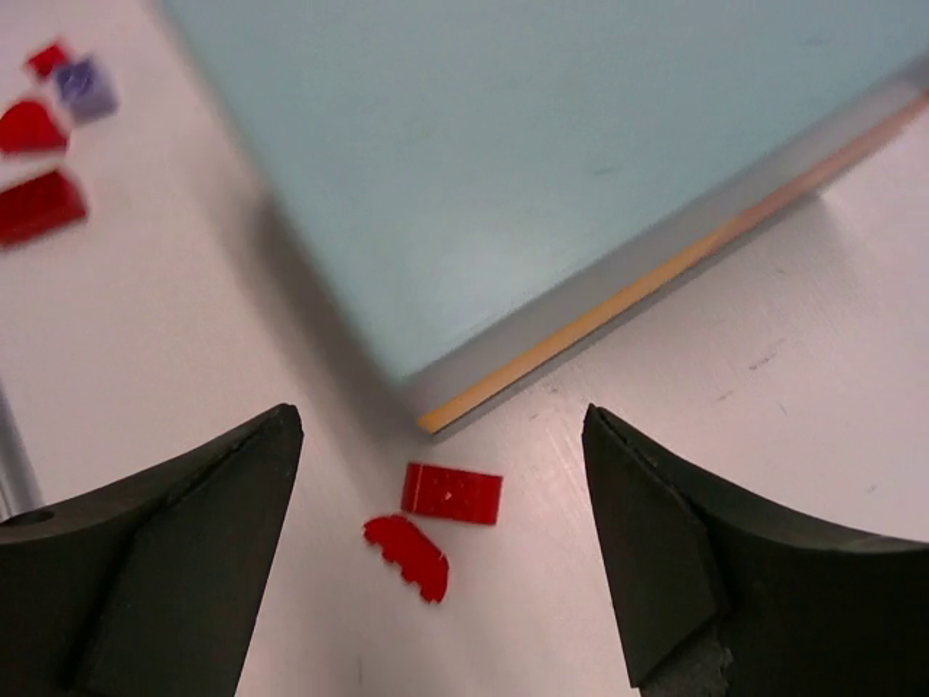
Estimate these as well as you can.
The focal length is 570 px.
(1) Turn the picture upside down. Is the purple lego at pixel (84, 90) now to the right or left of the red lego at pixel (456, 494)?
1. left 2. right
Solution: 2
(2) Suppose the image is rotated so its right edge becomes the top edge. Would the purple lego at pixel (84, 90) be below or above the red lego at pixel (456, 494)?
1. above 2. below
Solution: 2
(3) Going from the bottom of the image toward the top, which do you get to later: the red lego at pixel (456, 494) or the purple lego at pixel (84, 90)?
1. the purple lego 2. the red lego
Solution: 1
